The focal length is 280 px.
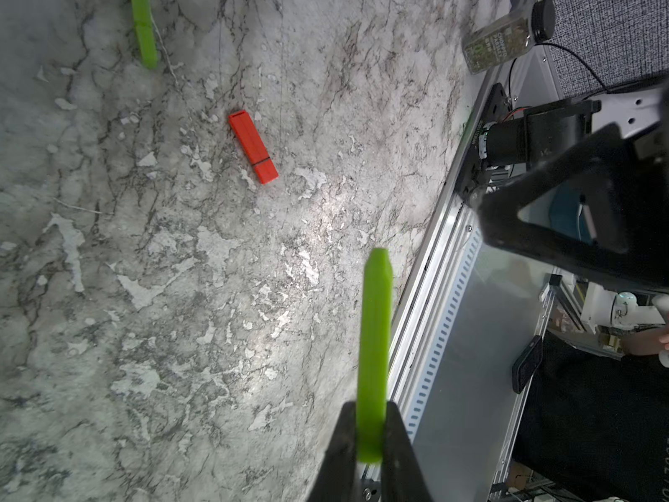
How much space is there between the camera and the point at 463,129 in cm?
41.6

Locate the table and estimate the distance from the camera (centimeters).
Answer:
[171,303], 23.1 centimeters

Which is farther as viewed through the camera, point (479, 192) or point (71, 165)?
point (479, 192)

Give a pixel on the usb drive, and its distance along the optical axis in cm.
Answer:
[248,139], 24.2 cm

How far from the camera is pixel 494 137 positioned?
15.60 inches

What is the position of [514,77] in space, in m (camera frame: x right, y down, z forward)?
(0.326, -0.294, 0.480)

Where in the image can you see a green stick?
[374, 330]

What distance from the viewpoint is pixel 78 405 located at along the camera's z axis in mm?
207

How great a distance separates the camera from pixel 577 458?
0.655 metres

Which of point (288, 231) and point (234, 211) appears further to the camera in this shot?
point (288, 231)

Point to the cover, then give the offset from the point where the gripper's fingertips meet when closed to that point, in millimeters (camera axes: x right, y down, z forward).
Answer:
[267, 172], offset (-67, -116, 160)

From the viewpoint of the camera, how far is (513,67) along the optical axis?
47.4cm

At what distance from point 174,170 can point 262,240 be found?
0.083 m

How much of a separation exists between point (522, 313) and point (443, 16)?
0.569 meters

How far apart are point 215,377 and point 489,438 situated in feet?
1.997

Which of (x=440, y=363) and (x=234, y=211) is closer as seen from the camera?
(x=234, y=211)

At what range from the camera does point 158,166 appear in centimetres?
21.9

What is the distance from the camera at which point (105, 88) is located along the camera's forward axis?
0.657 ft

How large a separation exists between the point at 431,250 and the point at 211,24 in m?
0.335

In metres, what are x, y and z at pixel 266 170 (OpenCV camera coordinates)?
(-0.057, -0.065, 0.254)

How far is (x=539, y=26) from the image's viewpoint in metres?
0.321
